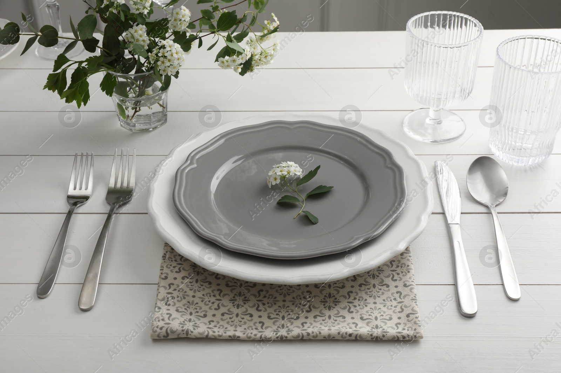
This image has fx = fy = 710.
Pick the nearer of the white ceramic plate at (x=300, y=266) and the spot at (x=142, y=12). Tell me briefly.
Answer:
Closer: the white ceramic plate at (x=300, y=266)
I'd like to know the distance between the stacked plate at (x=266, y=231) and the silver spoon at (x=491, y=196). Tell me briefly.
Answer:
Somewhere around 22.4 centimetres.
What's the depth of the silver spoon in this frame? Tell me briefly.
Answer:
Maybe 68.1 centimetres.
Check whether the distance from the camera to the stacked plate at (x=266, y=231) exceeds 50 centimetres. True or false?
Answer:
true
